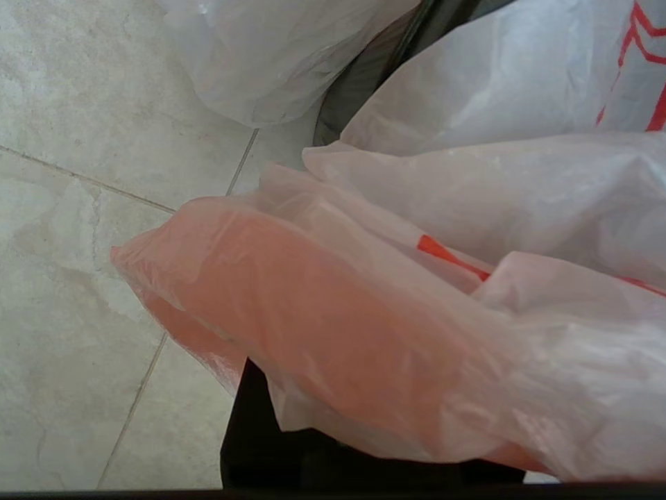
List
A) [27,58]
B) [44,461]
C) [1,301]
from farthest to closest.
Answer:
1. [44,461]
2. [1,301]
3. [27,58]

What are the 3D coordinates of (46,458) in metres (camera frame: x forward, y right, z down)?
(0.414, -0.281, 0.204)

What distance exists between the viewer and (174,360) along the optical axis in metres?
0.405

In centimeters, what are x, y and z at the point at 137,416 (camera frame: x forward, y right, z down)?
(41.9, -19.0, 16.1)

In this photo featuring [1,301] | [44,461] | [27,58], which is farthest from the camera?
[44,461]

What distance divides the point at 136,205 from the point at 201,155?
0.212 feet

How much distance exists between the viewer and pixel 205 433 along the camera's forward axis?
0.446 m

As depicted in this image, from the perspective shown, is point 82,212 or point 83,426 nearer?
point 82,212

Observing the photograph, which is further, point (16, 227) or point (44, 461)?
point (44, 461)

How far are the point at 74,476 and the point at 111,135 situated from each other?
1.139 ft

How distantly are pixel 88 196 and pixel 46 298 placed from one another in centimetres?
9.7

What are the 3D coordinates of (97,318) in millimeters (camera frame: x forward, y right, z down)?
(370, -203, 59)

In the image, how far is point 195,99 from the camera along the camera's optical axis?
1.070ft

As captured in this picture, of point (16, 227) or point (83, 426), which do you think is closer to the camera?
point (16, 227)

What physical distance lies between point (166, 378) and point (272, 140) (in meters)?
0.240

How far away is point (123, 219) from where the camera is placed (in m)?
0.343

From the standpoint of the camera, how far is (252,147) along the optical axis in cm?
35.1

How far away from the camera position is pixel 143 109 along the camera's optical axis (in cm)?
31.7

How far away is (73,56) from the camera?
0.291m

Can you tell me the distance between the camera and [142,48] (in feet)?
0.991

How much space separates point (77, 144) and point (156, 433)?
286mm

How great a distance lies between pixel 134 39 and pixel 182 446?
0.375m

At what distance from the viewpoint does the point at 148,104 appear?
1.040ft
